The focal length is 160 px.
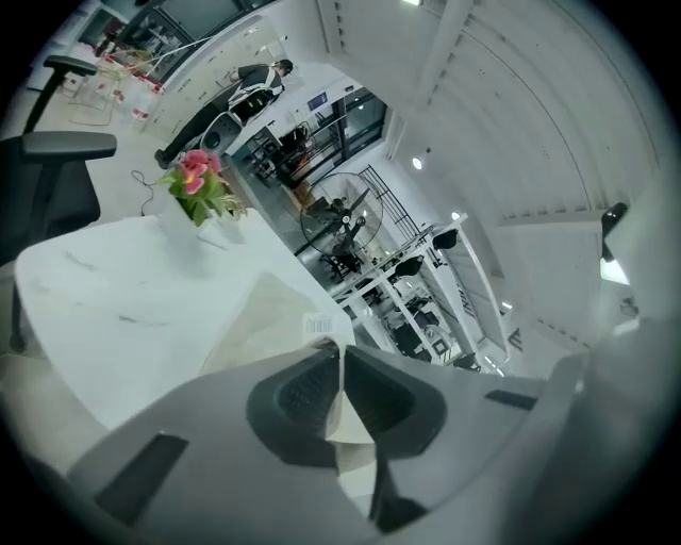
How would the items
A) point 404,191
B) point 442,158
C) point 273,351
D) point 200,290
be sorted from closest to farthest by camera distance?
point 200,290 < point 273,351 < point 442,158 < point 404,191

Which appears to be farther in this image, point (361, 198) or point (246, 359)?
point (361, 198)

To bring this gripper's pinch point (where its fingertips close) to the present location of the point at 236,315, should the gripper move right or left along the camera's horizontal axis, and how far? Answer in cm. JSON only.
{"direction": "left", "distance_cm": 19.8}

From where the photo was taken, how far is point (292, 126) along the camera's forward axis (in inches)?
105.42

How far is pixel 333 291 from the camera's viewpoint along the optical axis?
2.531 m

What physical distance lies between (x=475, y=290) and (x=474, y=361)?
0.820 metres

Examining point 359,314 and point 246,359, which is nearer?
point 246,359

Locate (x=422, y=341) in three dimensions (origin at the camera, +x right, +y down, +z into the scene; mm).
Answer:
(836, 728, 1427)

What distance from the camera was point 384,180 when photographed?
6858 mm

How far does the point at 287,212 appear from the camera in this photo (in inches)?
122.46

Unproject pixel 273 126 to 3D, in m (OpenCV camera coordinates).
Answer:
(-1.280, -2.790, 2.388)

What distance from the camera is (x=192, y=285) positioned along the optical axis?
0.208 metres

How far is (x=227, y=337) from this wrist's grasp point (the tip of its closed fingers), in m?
0.225

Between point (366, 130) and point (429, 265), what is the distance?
6152mm

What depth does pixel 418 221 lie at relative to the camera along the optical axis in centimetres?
674.1

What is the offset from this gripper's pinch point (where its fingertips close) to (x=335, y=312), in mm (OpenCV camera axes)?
(-26, 146, 605)

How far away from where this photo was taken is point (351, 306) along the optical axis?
1446 millimetres

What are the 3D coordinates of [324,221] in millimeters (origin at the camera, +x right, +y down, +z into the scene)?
(-141, -424, 1414)

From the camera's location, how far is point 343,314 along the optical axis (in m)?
0.780

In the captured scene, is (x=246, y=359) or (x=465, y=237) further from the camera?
(x=465, y=237)

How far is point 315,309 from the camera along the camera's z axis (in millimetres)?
563

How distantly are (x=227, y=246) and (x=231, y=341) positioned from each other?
0.762 feet

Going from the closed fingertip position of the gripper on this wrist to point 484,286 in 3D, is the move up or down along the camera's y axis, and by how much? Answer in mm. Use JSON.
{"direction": "down", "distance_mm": 132}

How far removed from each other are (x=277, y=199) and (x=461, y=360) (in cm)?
389.3

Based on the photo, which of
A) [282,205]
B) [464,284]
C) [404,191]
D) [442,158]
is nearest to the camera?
[464,284]

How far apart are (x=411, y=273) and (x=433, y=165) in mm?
5889

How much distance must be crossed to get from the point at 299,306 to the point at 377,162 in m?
8.383
